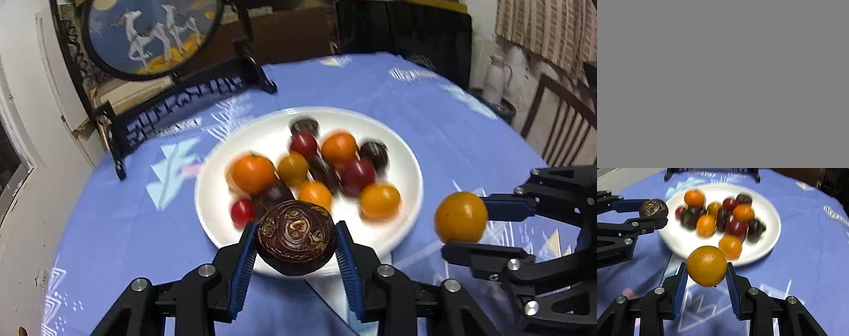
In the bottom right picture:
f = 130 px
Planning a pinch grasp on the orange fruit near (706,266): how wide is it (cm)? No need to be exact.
3 centimetres.
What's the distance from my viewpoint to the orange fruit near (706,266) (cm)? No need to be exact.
10 centimetres.
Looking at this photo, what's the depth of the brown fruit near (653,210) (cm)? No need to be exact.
15 centimetres.
